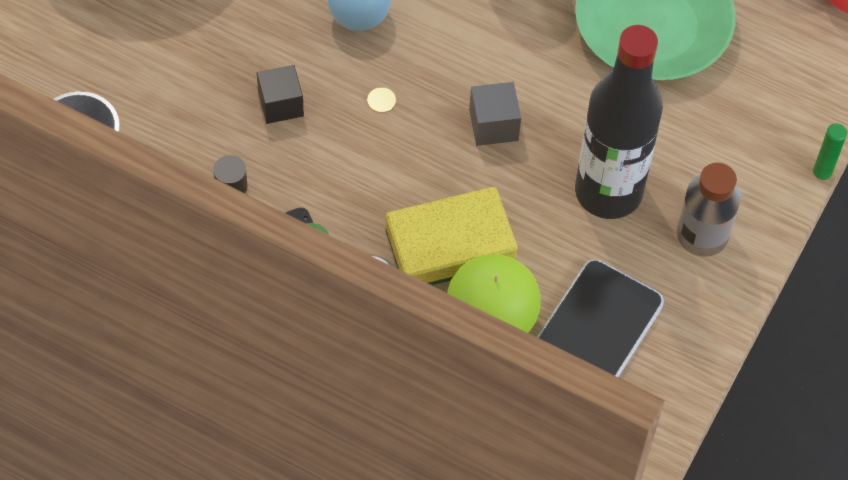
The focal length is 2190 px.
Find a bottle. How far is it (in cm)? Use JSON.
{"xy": [709, 210], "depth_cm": 181.8}
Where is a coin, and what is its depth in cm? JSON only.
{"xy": [381, 100], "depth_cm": 194.5}
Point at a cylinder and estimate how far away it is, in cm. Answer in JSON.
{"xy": [830, 151], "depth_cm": 187.7}
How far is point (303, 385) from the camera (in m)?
1.365
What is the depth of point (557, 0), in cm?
200.4
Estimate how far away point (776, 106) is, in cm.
195.5
